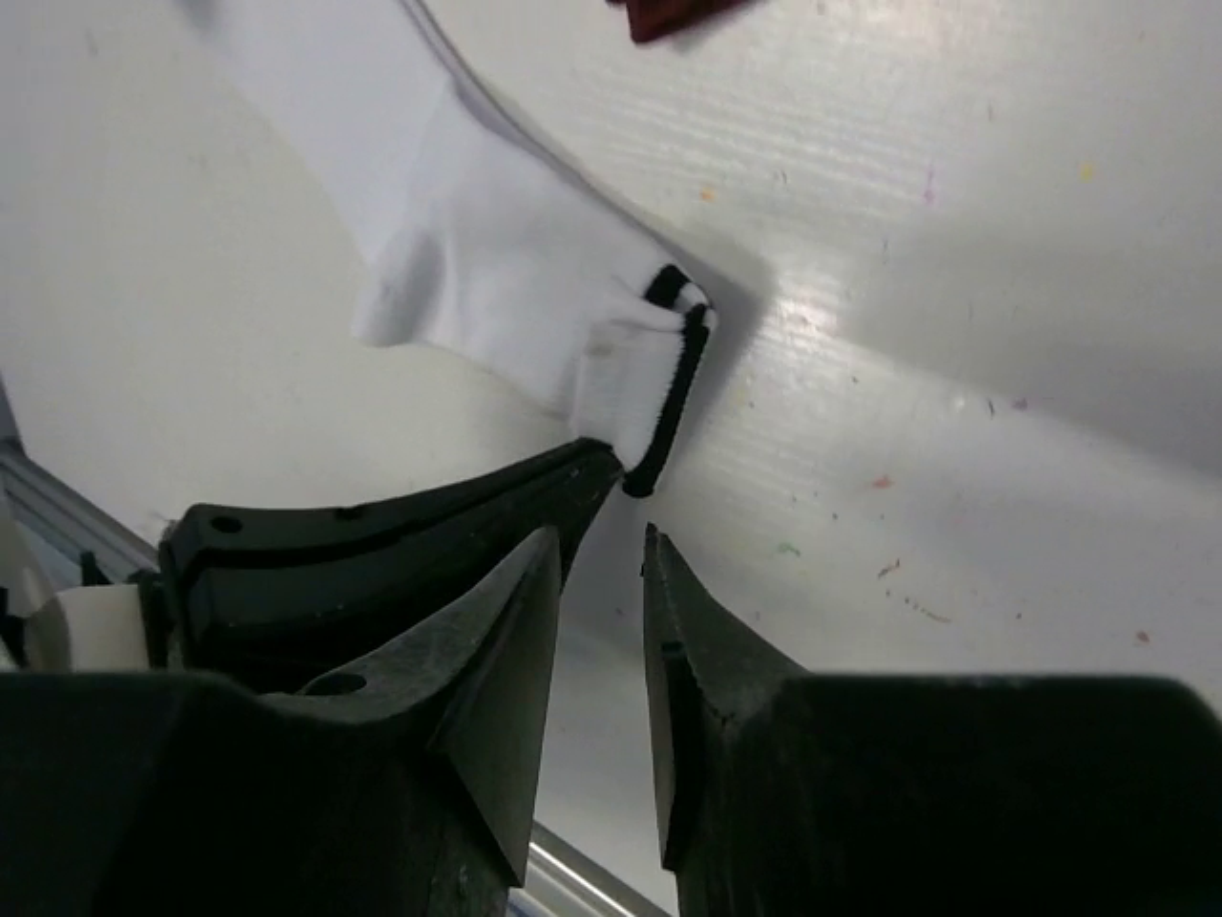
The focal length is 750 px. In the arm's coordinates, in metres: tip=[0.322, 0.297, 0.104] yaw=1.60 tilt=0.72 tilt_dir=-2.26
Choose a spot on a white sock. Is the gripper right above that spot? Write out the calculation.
White sock: at (503, 266)
Going straight down, the gripper lands at: (782, 412)
Gap right in the image ≈ -0.101 m
Gap up in the image ≈ 0.032 m
Image right, in the arm's axes = (cos(yaw), sin(yaw)) = (cos(1.60), sin(1.60)) = (-0.029, 1.000)
Image up, in the arm's axes = (-sin(yaw), cos(yaw)) = (-1.000, -0.029)
Move = gap right * image right + gap up * image up = -0.101 * (-0.029, 1.000) + 0.032 * (-1.000, -0.029) = (-0.029, -0.102) m
Target = tip + move = (0.322, 0.297) + (-0.029, -0.102) = (0.293, 0.195) m
Length of the move = sqrt((-0.029)^2 + (-0.102)^2) = 0.106 m
Lined up (within 0.02 m)? 0.106 >= 0.02, so no
